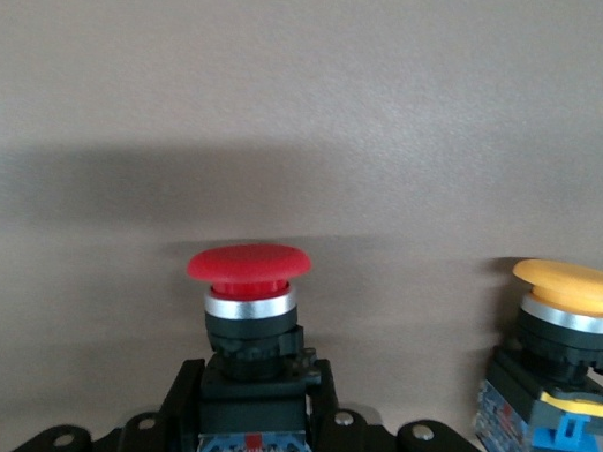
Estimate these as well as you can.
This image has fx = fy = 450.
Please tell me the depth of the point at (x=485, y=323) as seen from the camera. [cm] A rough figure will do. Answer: 18 cm
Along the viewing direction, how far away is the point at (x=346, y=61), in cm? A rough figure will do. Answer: 16 cm
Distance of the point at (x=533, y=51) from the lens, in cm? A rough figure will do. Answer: 17 cm
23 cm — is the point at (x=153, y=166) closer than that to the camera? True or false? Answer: true
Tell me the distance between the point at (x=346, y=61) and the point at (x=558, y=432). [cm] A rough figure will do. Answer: 15 cm
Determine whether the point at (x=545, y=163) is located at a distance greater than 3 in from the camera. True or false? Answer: true
